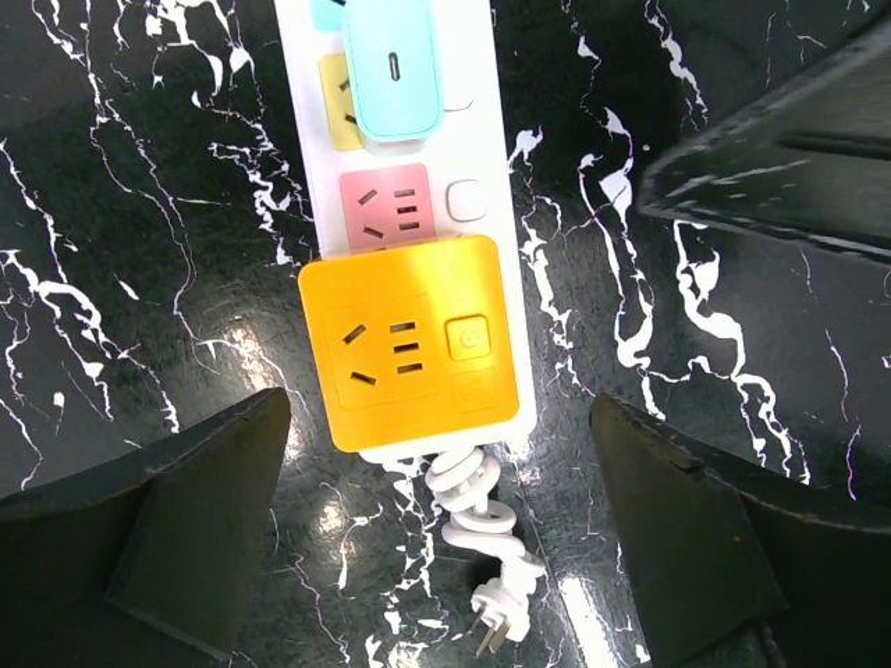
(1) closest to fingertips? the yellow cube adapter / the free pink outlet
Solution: The yellow cube adapter.
